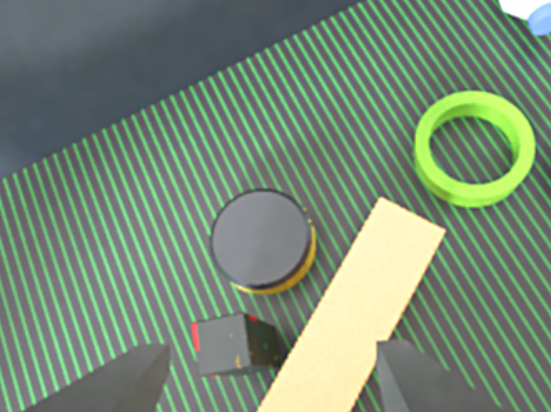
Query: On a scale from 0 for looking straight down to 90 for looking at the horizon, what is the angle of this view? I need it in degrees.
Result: 20 deg
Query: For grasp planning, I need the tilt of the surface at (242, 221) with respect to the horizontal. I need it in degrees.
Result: 0 deg
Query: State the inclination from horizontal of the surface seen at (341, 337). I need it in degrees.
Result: 0 deg
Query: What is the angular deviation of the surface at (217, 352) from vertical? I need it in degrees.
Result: 90 deg
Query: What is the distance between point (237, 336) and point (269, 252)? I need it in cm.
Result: 11 cm
